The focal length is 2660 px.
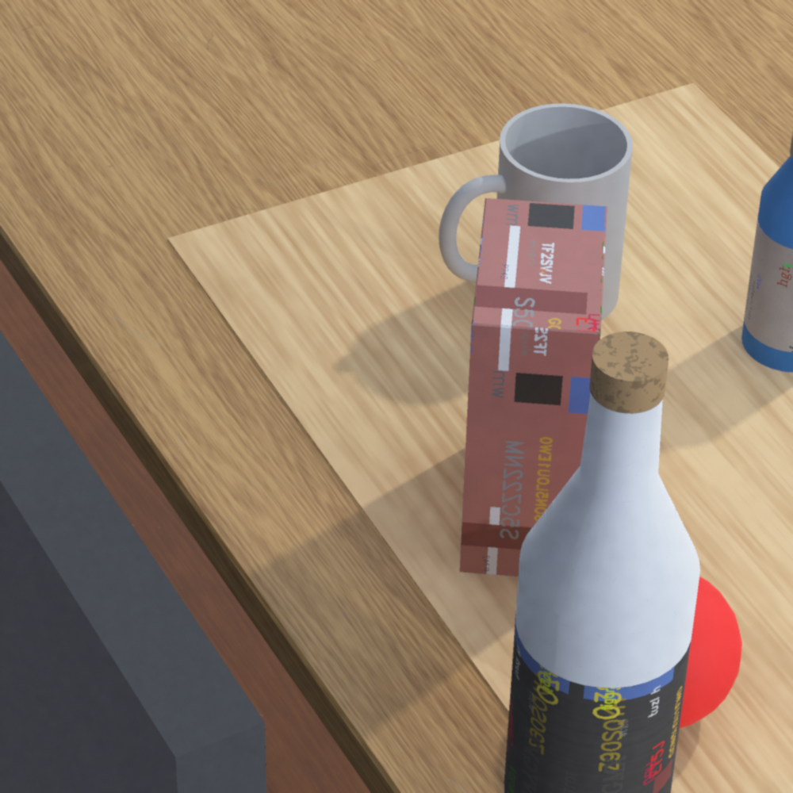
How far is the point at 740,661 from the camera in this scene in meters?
1.277

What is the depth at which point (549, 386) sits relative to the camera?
1285 mm

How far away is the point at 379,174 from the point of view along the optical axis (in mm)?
1634

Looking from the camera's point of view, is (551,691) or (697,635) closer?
(551,691)

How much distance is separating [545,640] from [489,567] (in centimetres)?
25.8

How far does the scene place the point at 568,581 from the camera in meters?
1.092

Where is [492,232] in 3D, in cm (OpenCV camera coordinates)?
(4.8, -8.1, 131.7)

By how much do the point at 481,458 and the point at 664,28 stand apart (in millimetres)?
534

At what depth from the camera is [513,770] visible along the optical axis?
118.8cm

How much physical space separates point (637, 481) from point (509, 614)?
297 millimetres

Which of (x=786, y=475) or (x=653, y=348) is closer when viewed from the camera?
(x=653, y=348)

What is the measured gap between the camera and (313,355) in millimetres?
1502

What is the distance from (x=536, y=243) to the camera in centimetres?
131.1

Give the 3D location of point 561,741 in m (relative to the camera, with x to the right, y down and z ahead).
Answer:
(0.071, 0.148, 1.145)

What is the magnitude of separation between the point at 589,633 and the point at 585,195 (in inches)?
16.49

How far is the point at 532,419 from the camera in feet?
4.266

